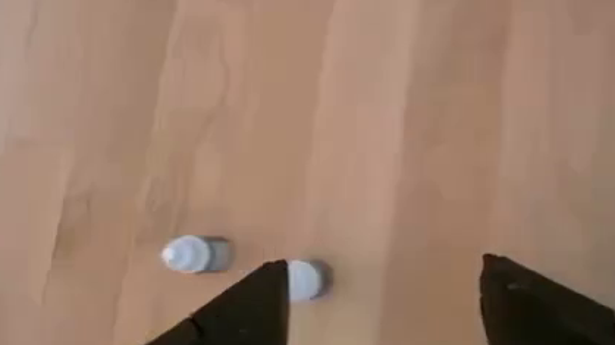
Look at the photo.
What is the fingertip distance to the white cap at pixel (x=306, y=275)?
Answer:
0.107 meters
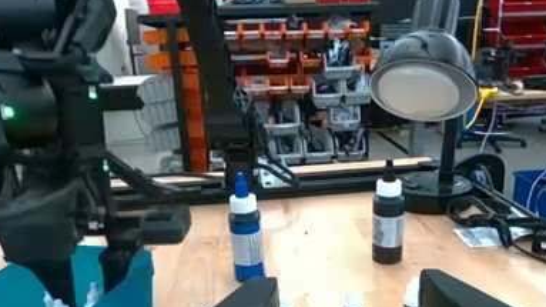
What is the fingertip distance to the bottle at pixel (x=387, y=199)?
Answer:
0.413 meters
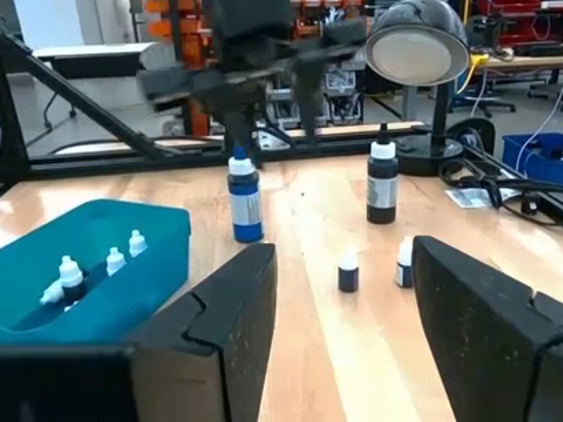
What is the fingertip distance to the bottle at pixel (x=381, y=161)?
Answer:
0.411 meters
